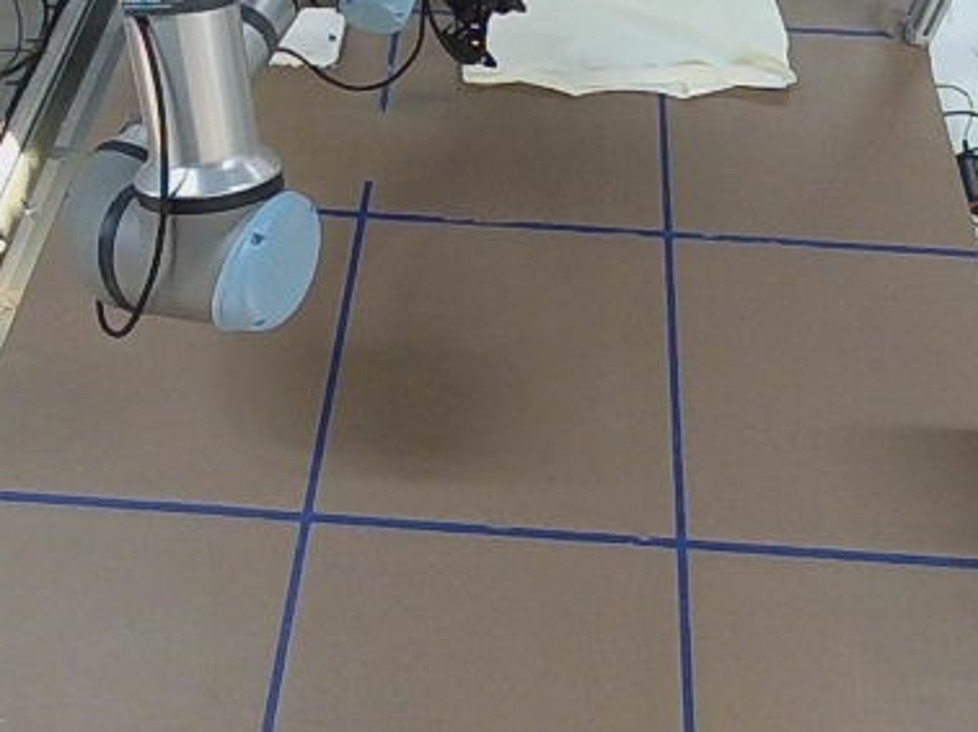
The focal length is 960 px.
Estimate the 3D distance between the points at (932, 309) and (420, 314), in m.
0.630
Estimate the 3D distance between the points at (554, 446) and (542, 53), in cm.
62.4
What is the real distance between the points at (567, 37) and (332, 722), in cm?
97.7
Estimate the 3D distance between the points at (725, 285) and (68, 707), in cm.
84.7
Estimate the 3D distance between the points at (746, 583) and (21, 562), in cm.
75.2
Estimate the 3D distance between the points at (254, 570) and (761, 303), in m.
0.666
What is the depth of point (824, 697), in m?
0.922
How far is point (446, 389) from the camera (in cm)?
110.9
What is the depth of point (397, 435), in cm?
107.4
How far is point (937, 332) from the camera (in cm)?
115.2
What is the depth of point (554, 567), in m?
0.992
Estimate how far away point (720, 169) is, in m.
1.305
